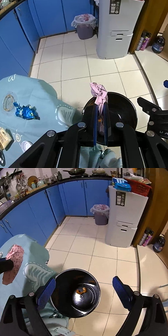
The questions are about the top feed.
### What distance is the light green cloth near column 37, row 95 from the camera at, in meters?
Approx. 0.267 meters

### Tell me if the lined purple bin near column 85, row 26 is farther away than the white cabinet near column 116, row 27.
Yes

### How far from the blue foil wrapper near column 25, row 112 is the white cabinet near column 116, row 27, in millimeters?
Approx. 852 millimeters

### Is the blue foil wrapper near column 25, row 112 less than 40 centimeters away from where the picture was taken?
Yes

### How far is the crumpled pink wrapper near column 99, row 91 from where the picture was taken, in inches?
Approx. 4.9 inches

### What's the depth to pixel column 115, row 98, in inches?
Approx. 16.5 inches

